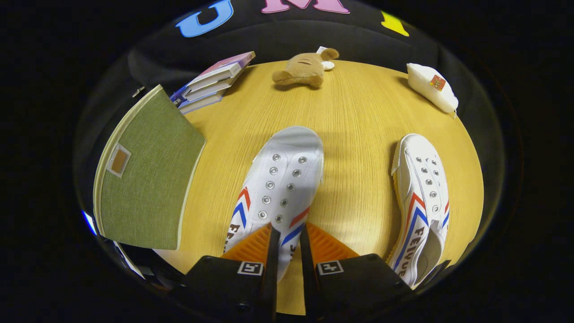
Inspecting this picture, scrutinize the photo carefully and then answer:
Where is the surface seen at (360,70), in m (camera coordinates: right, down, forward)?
(0.240, -0.381, 0.352)

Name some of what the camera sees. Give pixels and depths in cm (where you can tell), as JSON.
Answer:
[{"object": "green fabric storage box", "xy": [148, 170]}, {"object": "wooden table", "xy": [358, 112], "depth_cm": 24.6}, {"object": "white pouch", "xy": [432, 87]}, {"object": "brown plush toy", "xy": [305, 69], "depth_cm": 26.7}, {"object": "white canvas shoe", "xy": [282, 179], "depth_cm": 15.0}]

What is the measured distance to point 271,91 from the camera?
1.085 feet

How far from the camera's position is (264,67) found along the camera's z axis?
1.532ft

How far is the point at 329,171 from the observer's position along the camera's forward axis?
7.70 inches

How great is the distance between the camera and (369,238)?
14.0cm

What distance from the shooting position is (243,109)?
309 mm

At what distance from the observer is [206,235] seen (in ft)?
0.577

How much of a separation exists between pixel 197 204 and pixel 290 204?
0.172 m

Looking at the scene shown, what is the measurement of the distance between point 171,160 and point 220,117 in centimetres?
18.1

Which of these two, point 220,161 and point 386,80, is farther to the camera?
point 386,80

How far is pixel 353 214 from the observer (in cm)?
16.1

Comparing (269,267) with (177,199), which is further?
(177,199)

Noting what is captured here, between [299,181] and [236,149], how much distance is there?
155 millimetres

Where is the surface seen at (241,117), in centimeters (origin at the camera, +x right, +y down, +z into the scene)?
(-10.8, -12.5, 29.2)

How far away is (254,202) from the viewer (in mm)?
145

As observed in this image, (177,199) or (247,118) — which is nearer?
(177,199)

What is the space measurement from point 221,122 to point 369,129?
31.0 cm
